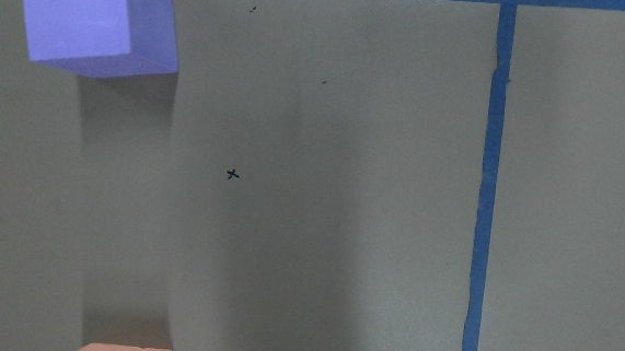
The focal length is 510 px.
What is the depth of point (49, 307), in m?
0.352
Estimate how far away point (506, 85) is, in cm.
31.3
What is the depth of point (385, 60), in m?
0.318
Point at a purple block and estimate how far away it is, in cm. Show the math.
Location: (99, 0)
Edges: (25, 15), (171, 5)
Size in pixels = sqrt((171 - 25)^2 + (15 - 5)^2) = 146 px
Physical size ≈ 8.1 cm
Depth = focal length * physical size / size in pixels = 510 * 8.1 / 146 = 28.3 cm
